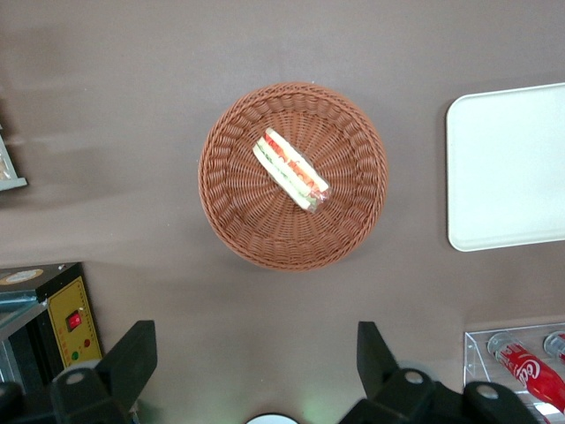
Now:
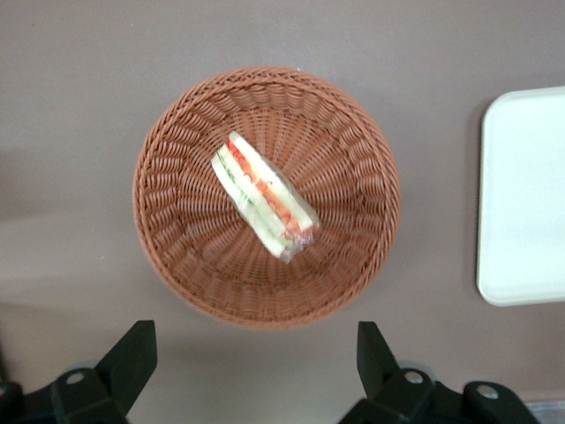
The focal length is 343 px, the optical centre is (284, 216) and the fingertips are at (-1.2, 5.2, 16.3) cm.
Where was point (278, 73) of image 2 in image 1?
[301, 87]
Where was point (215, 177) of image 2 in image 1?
[255, 160]
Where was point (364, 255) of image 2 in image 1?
[363, 215]
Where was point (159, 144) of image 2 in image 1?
[217, 137]
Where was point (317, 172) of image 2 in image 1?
[328, 156]
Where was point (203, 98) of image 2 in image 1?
[249, 105]
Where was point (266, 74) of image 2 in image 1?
[292, 87]
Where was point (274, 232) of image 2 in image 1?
[303, 193]
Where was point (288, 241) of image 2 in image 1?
[313, 198]
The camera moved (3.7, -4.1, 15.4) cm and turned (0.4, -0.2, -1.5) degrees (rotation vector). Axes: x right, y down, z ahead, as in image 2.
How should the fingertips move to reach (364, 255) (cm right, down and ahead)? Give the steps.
In image 1: (363, 215)
Lens distortion: small
With the camera's turn undone = (363, 215) rotated by (-0.4, 0.2, 1.5) degrees = (364, 219)
Disparity in y = 219 - 255 = -36 px
Pixels from centre = 219 - 216 = 3 px
Depth = (focal length · move down - pixels from centre · move ahead) / disparity = (343 · (-4.1) - 3 · 15.4) / (-36) = (-1406.3 - 46.2) / (-36) = -1452.5 / (-36) = 40.3 cm
Right of the camera = (x - centre x) · depth / focal length = (364 - 284) · 40.3 / 343 = 9.4 cm
Down from the camera = (y - centre y) · depth / focal length = (255 - 216) · 40.3 / 343 = 4.6 cm
From the fingertips = (right, down, depth) - fingertips = (9.4, 4.6, 40.3) - (-1.2, 5.2, 16.3) = (10.6, -0.6, 24.0) cm
Between the fingers? no
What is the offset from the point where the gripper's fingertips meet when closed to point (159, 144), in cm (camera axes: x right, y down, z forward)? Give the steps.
In image 1: (217, 137)
Lens distortion: small
With the camera's turn undone = (217, 137) rotated by (-0.4, 0.2, 1.5) degrees = (220, 138)
Disparity in x = 220 - 159 = 61 px
Pixels from centre = 220 - 284 = -64 px
Depth = (focal length · move right - pixels from centre · move ahead) / disparity = (343 · 3.7 - (-64) · 15.4) / 61 = (1269.1 - (-985.6)) / 61 = 2254.7 / 61 = 37.0 cm
Right of the camera = (x - centre x) · depth / focal length = (159 - 284) · 37.0 / 343 = -13.5 cm
Down from the camera = (y - centre y) · depth / focal length = (144 - 216) · 37.0 / 343 = -7.8 cm
From the fingertips = (right, down, depth) - fingertips = (-13.5, -7.8, 37.0) - (-1.2, 5.2, 16.3) = (-12.3, -13.0, 20.7) cm
Between the fingers? no
